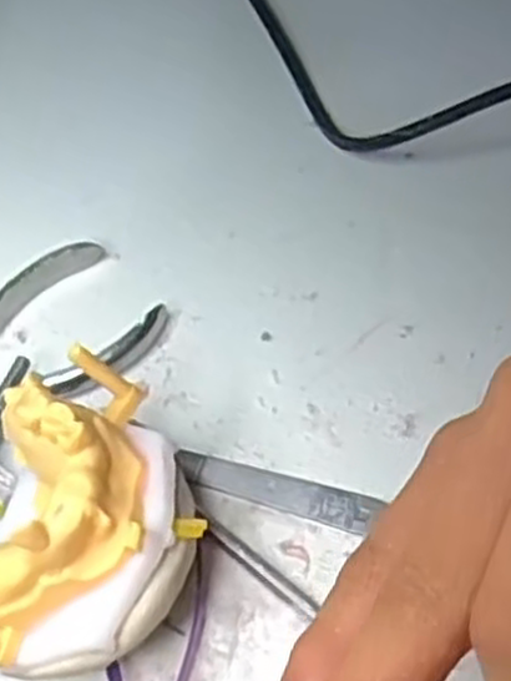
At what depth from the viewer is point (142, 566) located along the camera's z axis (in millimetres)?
227

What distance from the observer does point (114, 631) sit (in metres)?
0.23

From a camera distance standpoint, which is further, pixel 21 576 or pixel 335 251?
pixel 335 251

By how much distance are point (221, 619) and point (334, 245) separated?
0.14 m

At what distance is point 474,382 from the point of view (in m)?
0.30

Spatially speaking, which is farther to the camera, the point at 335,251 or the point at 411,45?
the point at 411,45

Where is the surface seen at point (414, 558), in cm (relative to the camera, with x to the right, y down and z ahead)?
(2.9, 3.9, 16.3)

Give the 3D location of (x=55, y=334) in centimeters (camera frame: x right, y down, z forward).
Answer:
(-6.9, -0.2, 32.8)

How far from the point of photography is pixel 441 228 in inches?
13.34

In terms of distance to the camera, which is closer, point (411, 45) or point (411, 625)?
point (411, 625)

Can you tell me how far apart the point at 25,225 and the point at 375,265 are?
135 mm

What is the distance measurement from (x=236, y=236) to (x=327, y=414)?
0.08 m

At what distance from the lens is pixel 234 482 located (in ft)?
0.95

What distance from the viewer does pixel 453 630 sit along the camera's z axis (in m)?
0.15

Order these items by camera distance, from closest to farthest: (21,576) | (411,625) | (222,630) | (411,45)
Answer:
(411,625) → (21,576) → (222,630) → (411,45)

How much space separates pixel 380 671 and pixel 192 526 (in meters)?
0.09

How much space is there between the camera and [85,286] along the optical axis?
34.0cm

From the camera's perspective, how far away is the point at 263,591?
26.7cm

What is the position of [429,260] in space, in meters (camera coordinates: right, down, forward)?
(0.063, -0.029, 0.332)

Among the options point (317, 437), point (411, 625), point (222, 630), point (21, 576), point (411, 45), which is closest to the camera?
point (411, 625)

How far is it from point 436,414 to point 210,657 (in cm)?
10.5

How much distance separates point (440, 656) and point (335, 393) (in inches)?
6.16

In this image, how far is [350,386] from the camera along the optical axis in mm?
305
